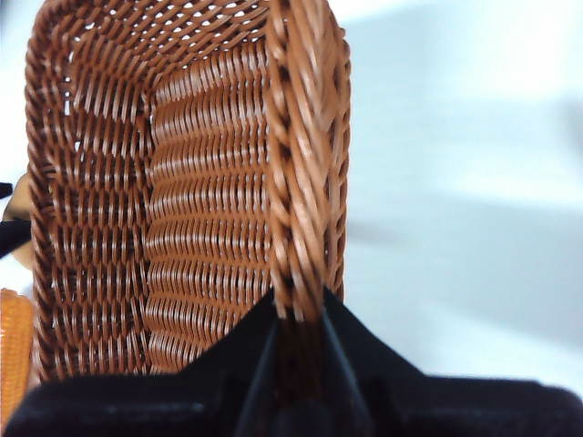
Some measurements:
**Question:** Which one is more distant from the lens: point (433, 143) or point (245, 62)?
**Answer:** Point (433, 143), by depth.

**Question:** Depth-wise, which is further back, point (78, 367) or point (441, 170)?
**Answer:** Probably point (441, 170).

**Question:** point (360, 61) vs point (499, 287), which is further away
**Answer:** Looks like point (360, 61).

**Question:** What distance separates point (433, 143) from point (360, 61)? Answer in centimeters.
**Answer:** They're about 8.4 cm apart.

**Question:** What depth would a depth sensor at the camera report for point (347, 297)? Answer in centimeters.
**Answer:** About 26.4 cm.

